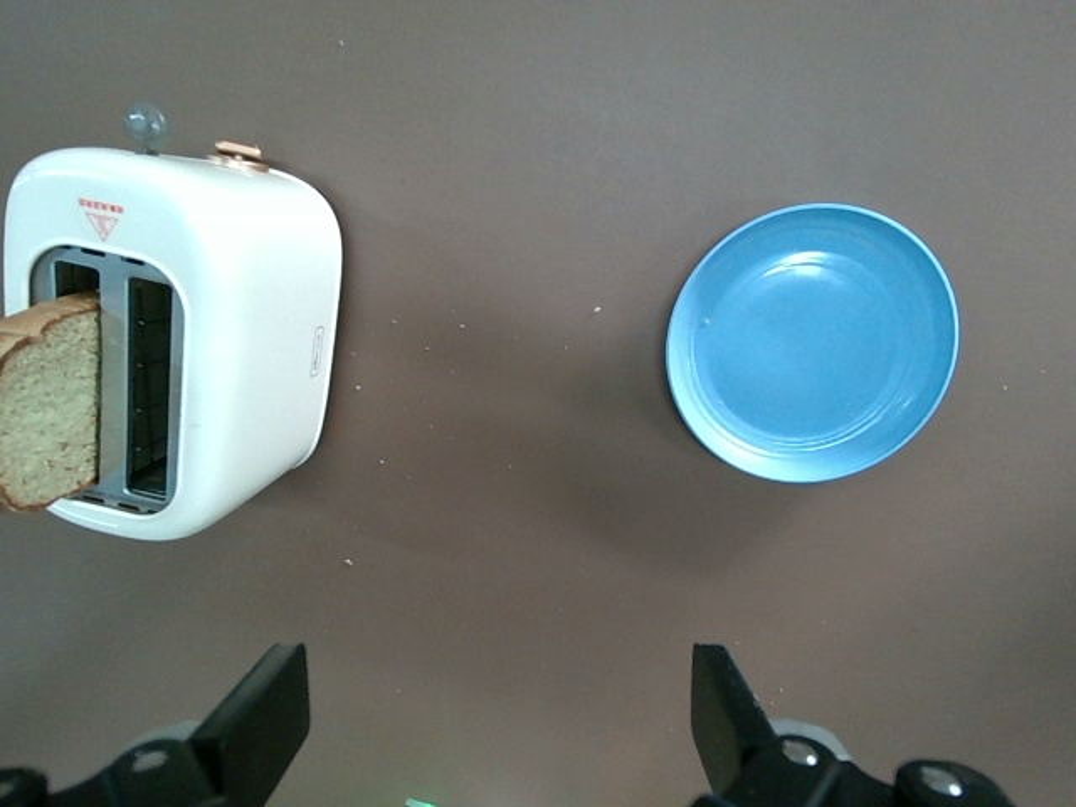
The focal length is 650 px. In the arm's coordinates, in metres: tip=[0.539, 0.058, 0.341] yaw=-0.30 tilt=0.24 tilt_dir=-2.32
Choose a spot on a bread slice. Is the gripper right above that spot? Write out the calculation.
Bread slice: pixel (51, 343)
Going straight down, the gripper lands at: (579, 353)
Error right in the image ≈ -0.257 m
Error up in the image ≈ 0.046 m
Image right, in the arm's axes = (cos(yaw), sin(yaw)) = (cos(-0.30), sin(-0.30)) = (0.955, -0.296)
Image up, in the arm's axes = (-sin(yaw), cos(yaw)) = (0.296, 0.955)
Move = error right × image right + error up × image up = -0.257 × (0.955, -0.296) + 0.046 × (0.296, 0.955) = (-0.232, 0.120) m
Goal = tip + move = (0.539, 0.058) + (-0.232, 0.120) = (0.307, 0.178) m
Length of the move = √((-0.232)² + 0.120²) = 0.261 m
Lined up (within 0.02 m)? 0.261 ≥ 0.02, so no
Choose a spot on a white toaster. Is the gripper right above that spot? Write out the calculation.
White toaster: pixel (210, 256)
Going straight down, the gripper lands at: (579, 353)
Error right in the image ≈ -0.184 m
Error up in the image ≈ 0.087 m
Image right, in the arm's axes = (cos(yaw), sin(yaw)) = (cos(-0.30), sin(-0.30)) = (0.955, -0.296)
Image up, in the arm's axes = (-sin(yaw), cos(yaw)) = (0.296, 0.955)
Move = error right × image right + error up × image up = -0.184 × (0.955, -0.296) + 0.087 × (0.296, 0.955) = (-0.150, 0.138) m
Goal = tip + move = (0.539, 0.058) + (-0.150, 0.138) = (0.389, 0.196) m
Length of the move = √((-0.150)² + 0.138²) = 0.204 m
Lined up (within 0.02 m)? 0.204 ≥ 0.02, so no
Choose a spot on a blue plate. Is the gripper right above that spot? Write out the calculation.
Blue plate: pixel (816, 335)
Going straight down, the gripper lands at: (579, 353)
Error right in the image ≈ 0.172 m
Error up in the image ≈ 0.017 m
Image right, in the arm's axes = (cos(yaw), sin(yaw)) = (cos(-0.30), sin(-0.30)) = (0.955, -0.296)
Image up, in the arm's axes = (-sin(yaw), cos(yaw)) = (0.296, 0.955)
Move = error right × image right + error up × image up = 0.172 × (0.955, -0.296) + 0.017 × (0.296, 0.955) = (0.169, -0.035) m
Goal = tip + move = (0.539, 0.058) + (0.169, -0.035) = (0.708, 0.023) m
Length of the move = √(0.169² + (-0.035)²) = 0.173 m
Lined up (within 0.02 m)? 0.173 ≥ 0.02, so no
